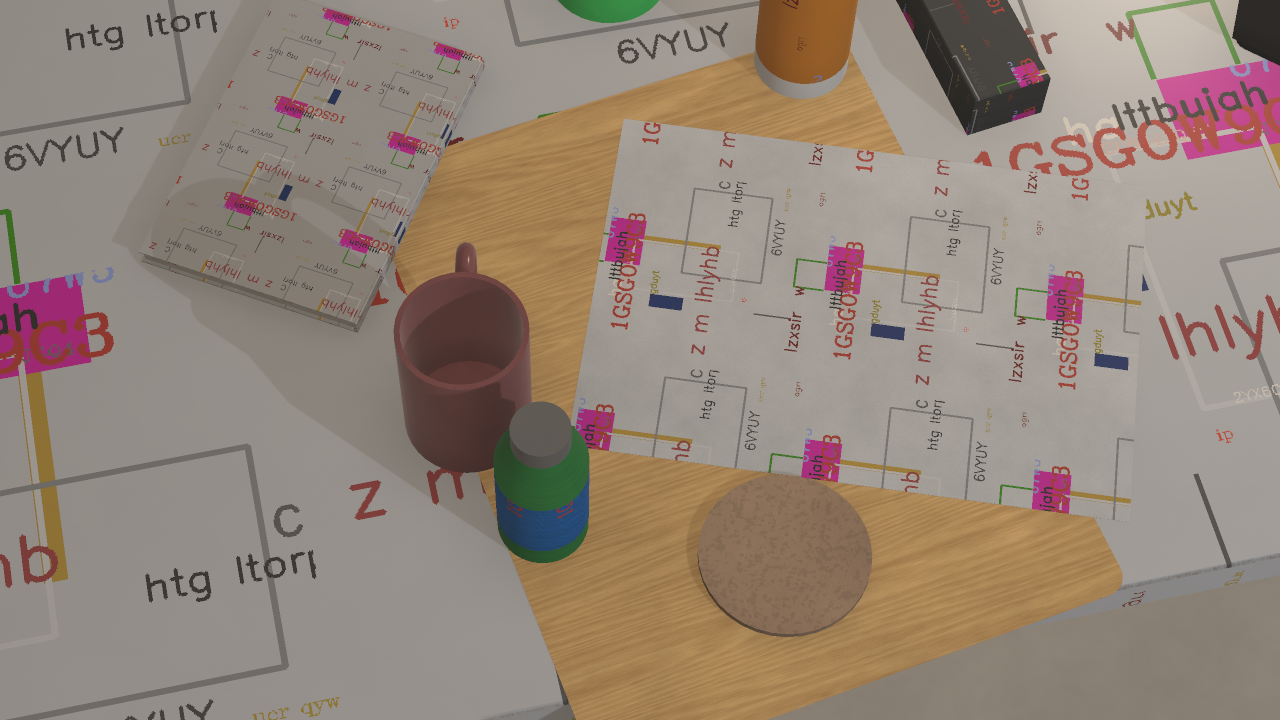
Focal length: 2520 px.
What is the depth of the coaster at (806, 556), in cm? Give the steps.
True span: about 8.9 cm
Endpoints: (698, 556), (871, 556)
Span in the image = 871 - 698 = 173 px
Depth = focal length * true span / span in the image = 2520 * 8.9 / 173 = 129.6 cm
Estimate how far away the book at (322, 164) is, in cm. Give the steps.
True span: about 13.1 cm
Endpoints: (213, 112), (416, 209)
Span in the image = sqrt((416 - 213)^2 + (209 - 112)^2) = 225 px
Depth = focal length * true span / span in the image = 2520 * 13.1 / 225 = 146.7 cm
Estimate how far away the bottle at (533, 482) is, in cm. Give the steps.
True span: about 4.6 cm
Endpoints: (495, 482), (588, 482)
Span in the image = 588 - 495 = 93 px
Depth = focal length * true span / span in the image = 2520 * 4.6 / 93 = 124.6 cm
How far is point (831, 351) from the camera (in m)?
1.360
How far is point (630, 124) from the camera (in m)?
1.429
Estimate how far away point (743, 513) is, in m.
1.308
